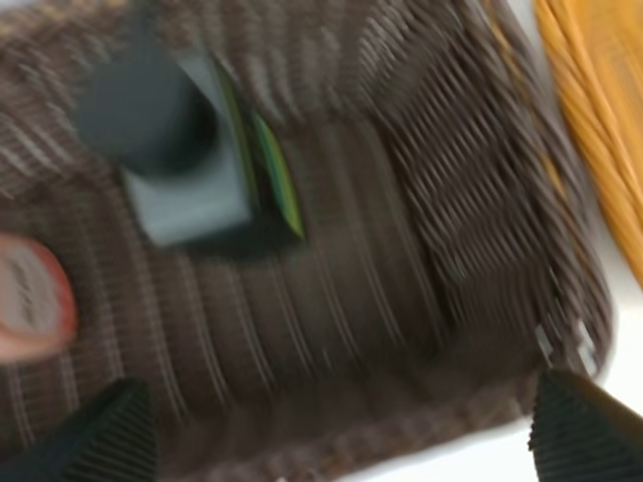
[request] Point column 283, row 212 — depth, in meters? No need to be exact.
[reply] 0.23 meters
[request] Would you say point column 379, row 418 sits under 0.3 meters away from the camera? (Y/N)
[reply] Y
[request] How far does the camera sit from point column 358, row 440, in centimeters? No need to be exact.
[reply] 20 centimeters
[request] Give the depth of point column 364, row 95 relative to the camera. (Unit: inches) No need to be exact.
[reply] 11 inches
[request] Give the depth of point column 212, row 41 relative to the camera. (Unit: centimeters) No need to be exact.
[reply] 23 centimeters
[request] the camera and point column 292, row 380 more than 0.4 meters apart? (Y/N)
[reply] N
